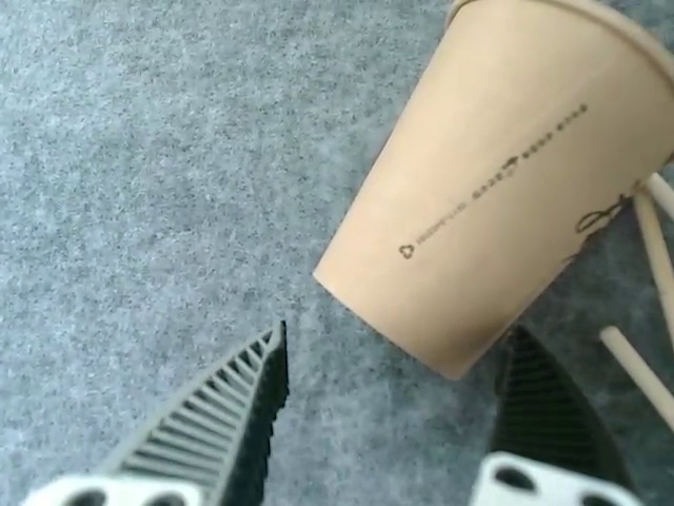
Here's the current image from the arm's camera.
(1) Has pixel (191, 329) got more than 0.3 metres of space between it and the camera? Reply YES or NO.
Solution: NO
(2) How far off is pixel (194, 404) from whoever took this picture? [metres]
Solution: 0.097 metres
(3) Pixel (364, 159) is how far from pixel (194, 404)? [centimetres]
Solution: 11.6 centimetres
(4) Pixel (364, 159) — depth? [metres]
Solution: 0.182 metres
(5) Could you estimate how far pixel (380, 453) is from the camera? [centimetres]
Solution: 15.6 centimetres
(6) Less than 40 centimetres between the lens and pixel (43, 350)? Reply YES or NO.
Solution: YES
